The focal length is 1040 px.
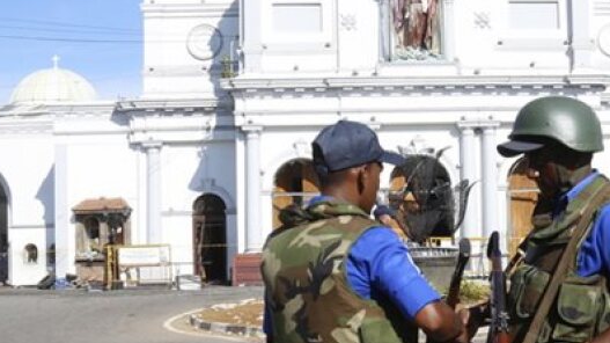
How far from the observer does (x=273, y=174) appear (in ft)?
109

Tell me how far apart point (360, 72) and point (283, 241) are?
3047 centimetres

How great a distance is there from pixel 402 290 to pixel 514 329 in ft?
1.72

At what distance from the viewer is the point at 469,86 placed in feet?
108

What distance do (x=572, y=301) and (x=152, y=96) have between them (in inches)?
1321

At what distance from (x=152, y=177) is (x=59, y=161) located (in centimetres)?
336

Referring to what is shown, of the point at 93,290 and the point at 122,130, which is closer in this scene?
the point at 93,290

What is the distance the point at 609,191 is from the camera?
127 inches

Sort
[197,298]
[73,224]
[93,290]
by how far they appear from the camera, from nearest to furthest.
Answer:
[197,298], [93,290], [73,224]

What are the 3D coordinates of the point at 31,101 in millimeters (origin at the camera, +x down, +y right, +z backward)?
(-3379, -13288, -52208)

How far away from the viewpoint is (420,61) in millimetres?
33478

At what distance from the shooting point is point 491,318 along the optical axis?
3.40 m

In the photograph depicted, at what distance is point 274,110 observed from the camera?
33.1 meters

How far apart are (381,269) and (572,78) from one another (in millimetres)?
31038

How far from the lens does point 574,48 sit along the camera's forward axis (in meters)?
33.9

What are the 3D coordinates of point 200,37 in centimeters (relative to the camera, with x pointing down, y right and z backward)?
(-464, -360, -3693)

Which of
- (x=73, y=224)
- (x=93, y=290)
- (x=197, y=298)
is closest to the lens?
(x=197, y=298)

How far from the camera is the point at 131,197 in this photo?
35.7m

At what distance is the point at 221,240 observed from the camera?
35153mm

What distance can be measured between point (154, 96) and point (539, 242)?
33.3 meters

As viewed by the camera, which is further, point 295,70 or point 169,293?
point 295,70

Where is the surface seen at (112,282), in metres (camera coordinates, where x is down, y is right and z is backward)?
(3.34, -5.77, -31.72)
